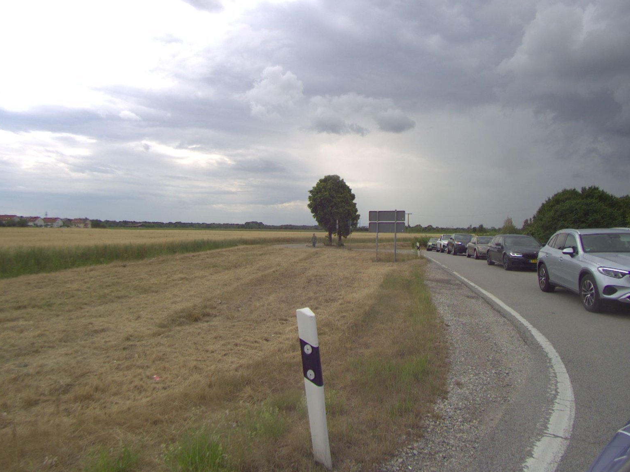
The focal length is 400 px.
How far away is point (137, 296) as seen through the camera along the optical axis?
32.8 ft

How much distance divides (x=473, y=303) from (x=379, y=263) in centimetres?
1186

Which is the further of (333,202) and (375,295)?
(333,202)

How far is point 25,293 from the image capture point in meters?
9.93

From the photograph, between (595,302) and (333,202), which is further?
(333,202)

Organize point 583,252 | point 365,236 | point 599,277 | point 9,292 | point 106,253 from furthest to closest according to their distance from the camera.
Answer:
point 365,236 > point 106,253 > point 9,292 > point 583,252 > point 599,277

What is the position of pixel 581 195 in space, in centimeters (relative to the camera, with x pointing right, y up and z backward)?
(3413, 507, -5261)

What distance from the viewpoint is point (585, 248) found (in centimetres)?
881

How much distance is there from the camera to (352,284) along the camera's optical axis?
40.3 feet

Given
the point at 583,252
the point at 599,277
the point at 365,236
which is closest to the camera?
the point at 599,277

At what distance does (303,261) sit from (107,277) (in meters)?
10.5

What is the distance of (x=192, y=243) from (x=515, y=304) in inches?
1028

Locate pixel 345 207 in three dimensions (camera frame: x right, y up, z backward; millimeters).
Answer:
(3564, 3195, -47524)

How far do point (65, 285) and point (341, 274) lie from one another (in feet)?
29.2

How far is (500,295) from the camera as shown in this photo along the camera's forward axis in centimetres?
993

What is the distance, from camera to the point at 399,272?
628 inches

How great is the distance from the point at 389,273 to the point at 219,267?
7124mm

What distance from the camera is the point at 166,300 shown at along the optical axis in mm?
9263

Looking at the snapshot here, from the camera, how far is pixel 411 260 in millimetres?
22543

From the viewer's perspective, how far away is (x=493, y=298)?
377 inches

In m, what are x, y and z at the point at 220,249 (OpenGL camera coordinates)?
(-7.68, -1.01, -32.80)

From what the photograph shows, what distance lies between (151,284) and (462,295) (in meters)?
8.92

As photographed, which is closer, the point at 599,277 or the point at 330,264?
the point at 599,277
